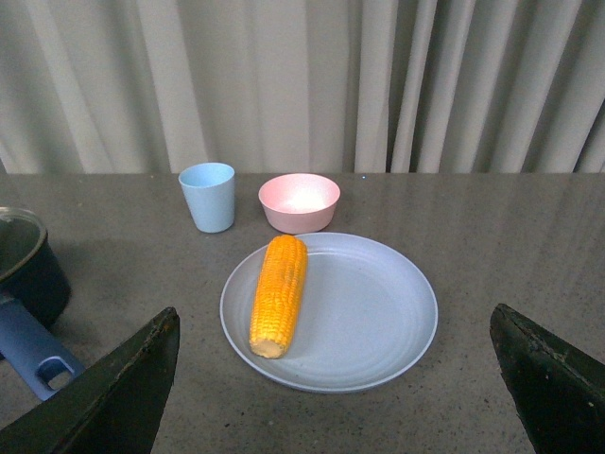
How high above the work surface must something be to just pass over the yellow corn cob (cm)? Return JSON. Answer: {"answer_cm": 5.0}
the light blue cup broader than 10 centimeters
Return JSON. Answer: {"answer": false}
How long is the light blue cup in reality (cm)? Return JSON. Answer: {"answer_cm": 10.3}
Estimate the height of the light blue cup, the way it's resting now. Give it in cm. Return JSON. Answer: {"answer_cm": 8.3}
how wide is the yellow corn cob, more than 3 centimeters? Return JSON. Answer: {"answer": true}
